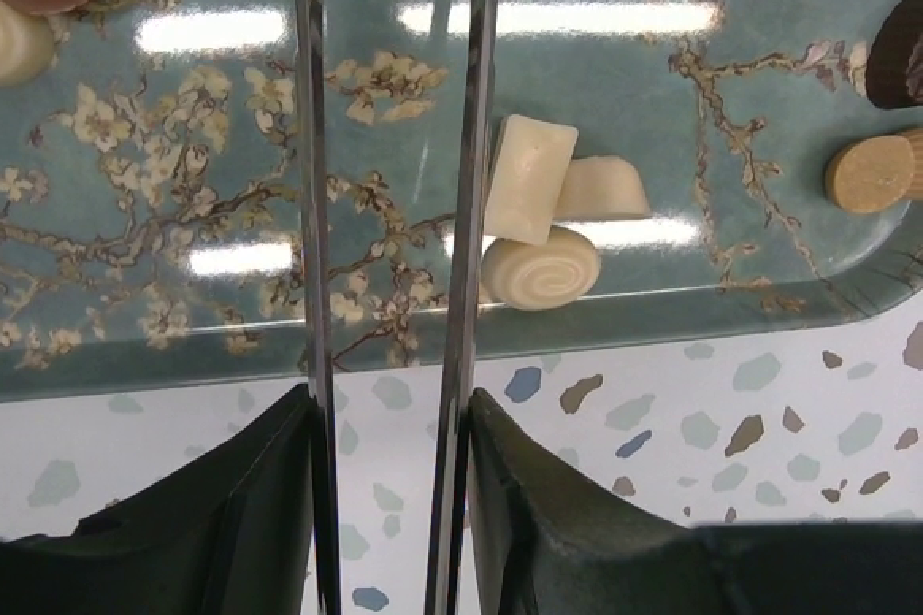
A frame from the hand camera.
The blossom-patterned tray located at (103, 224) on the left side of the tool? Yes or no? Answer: Yes
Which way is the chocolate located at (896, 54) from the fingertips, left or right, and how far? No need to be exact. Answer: Right by 15 centimeters
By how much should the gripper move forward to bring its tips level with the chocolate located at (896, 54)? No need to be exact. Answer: 10 centimeters
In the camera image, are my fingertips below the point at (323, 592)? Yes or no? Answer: No
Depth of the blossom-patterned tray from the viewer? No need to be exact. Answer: 19 centimeters
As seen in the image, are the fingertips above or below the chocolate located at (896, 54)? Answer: Below
